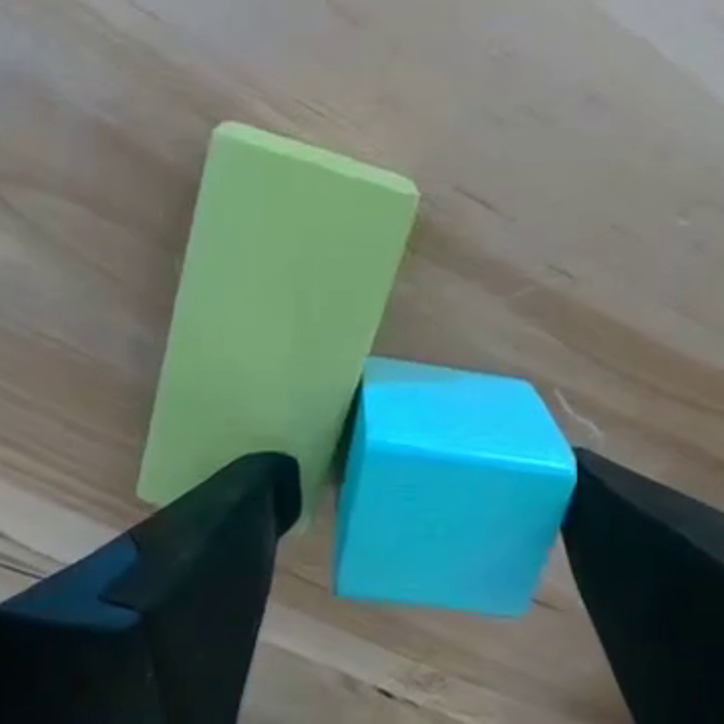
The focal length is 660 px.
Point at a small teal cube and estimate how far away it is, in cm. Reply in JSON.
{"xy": [461, 461], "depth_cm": 9.2}
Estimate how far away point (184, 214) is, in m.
0.10
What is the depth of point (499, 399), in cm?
10.8
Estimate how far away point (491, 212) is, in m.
0.11
